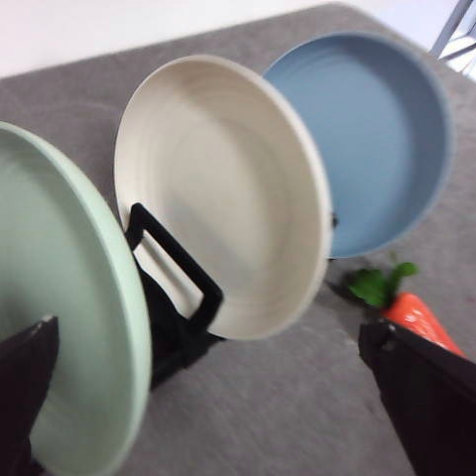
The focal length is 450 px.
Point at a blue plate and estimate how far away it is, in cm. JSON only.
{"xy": [369, 103], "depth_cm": 40.9}
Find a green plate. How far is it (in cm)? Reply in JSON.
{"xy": [34, 247], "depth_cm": 27.7}
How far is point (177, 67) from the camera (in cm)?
31.0
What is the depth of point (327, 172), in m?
0.434
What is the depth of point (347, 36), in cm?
40.1
